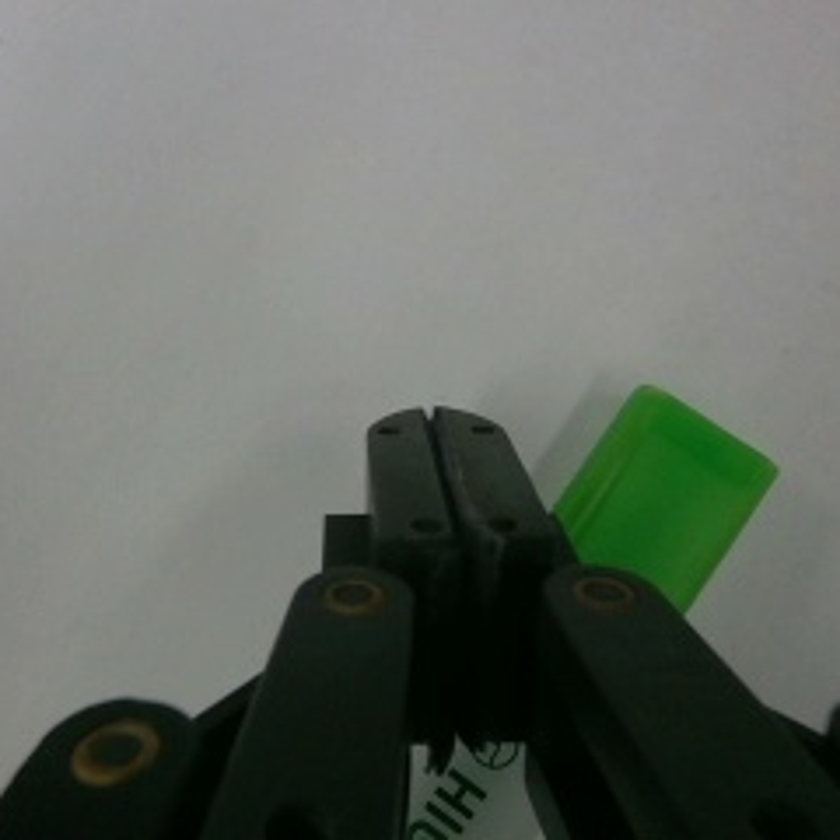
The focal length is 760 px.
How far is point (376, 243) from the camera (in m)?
0.135
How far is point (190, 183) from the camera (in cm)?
14.0
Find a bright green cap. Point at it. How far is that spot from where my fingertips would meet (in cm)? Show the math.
Where the fingertips would meet: at (432, 471), depth ≈ 11.4 cm
Bright green cap: at (663, 495), depth ≈ 11.1 cm
Ahead = object depth − fingertip depth = 11.1 − 11.4 = -0.3 cm
Right of the fingertips ≈ 3.3 cm
Down from the fingertips ≈ 0.3 cm
Distance = √(ahead² + right² + down²) = √((-0.3)² + 3.3² + 0.3²) = 3.3 cm
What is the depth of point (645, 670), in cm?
6.1
